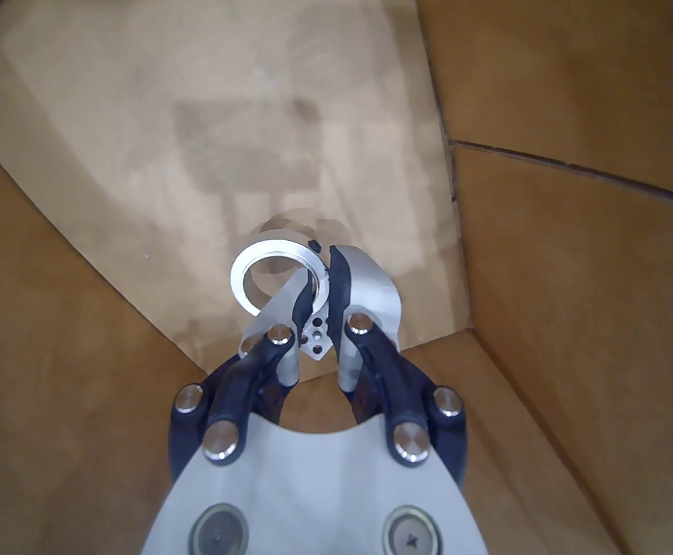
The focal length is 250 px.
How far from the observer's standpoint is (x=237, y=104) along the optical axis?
0.115m

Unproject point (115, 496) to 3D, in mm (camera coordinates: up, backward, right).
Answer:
(-118, -116, -107)

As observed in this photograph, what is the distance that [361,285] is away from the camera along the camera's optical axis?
95 millimetres

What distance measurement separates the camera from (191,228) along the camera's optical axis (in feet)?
0.473

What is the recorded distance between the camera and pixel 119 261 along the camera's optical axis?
5.99 inches

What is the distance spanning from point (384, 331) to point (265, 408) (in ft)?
0.156

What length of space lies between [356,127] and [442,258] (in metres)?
0.101

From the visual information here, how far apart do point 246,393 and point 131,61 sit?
5.74 inches

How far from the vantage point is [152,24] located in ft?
0.317

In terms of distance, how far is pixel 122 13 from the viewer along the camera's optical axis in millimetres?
93

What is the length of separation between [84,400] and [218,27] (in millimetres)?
191

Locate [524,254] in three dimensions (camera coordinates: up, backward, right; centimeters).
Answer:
(0.6, -10.7, 9.0)

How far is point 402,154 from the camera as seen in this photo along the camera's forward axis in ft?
0.431

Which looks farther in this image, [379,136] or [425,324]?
[425,324]

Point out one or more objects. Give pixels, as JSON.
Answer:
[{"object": "silver metal ring", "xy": [238, 280]}]

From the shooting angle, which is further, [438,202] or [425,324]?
[425,324]

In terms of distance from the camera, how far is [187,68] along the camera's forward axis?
0.106 metres

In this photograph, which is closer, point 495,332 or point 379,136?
point 379,136
